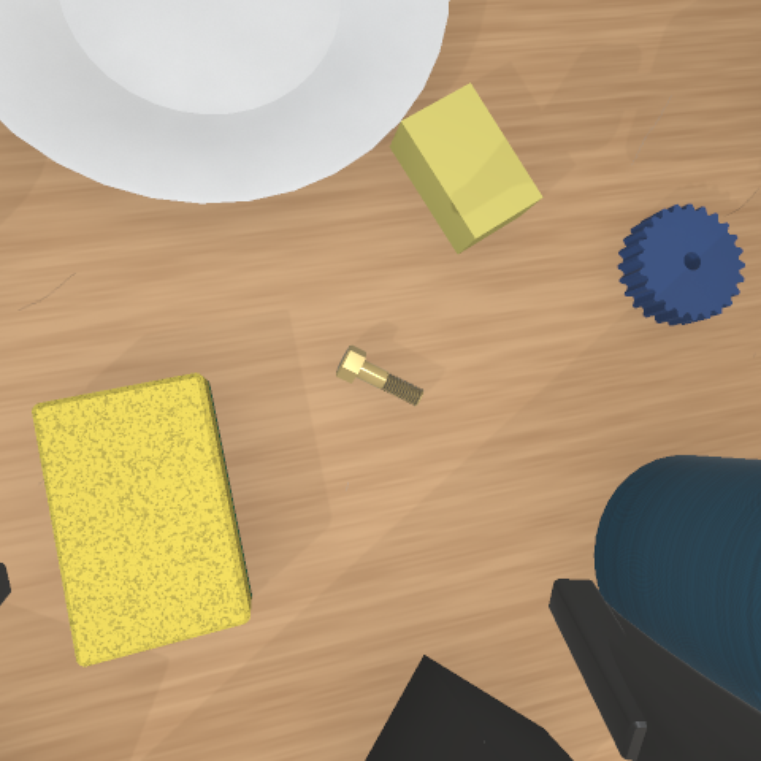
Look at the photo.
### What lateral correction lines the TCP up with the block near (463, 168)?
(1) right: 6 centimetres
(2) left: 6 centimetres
(1)

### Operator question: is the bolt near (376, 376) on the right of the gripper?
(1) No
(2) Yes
(2)

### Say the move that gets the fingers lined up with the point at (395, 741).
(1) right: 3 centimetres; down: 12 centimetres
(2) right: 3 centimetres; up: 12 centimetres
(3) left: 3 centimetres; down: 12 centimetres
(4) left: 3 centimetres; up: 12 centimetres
(1)

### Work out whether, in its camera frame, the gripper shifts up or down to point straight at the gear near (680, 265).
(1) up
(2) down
(1)

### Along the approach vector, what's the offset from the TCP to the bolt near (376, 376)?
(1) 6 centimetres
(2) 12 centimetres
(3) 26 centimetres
(2)

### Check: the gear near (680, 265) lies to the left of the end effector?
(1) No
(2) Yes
(1)

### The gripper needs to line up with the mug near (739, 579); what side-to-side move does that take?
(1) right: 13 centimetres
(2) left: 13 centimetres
(1)

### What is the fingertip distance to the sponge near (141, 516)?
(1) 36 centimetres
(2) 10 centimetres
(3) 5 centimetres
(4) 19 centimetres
(2)

